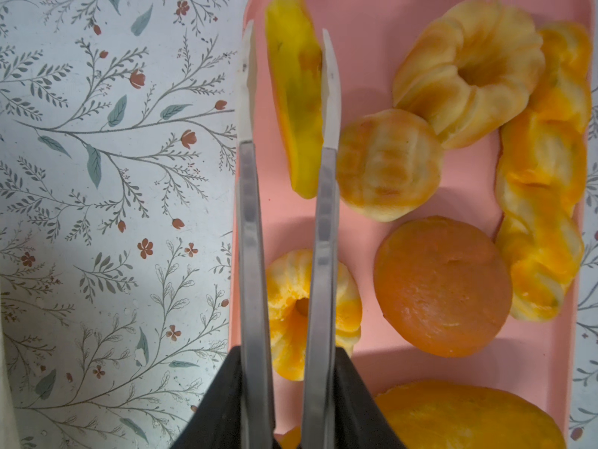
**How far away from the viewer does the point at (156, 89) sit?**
roughly 23 cm

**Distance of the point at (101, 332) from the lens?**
roughly 24 cm

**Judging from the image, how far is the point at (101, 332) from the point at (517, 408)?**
roughly 35 cm

